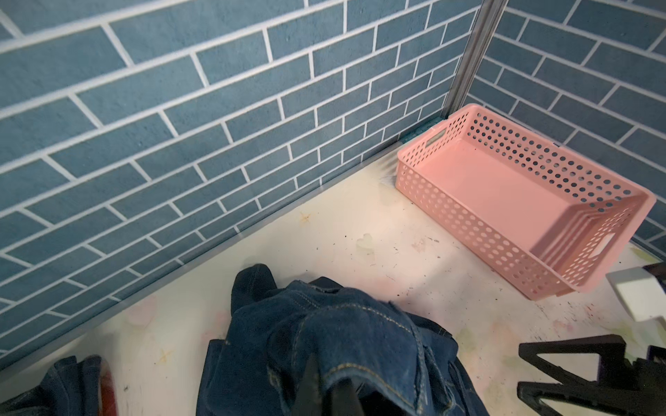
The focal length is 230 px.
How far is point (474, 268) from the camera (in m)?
0.42
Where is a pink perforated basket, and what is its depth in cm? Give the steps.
Position in the image: (546, 214)
Edge pixels: (474, 252), (551, 141)
Apparent span = sqrt((551 - 474)^2 + (252 - 141)^2) = 135 px
Physical span: about 27.3 cm
Distance = focal length * physical span / apparent span = 230 * 27.3 / 135 = 46.5 cm
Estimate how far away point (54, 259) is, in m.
0.33
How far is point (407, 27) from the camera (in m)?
0.41
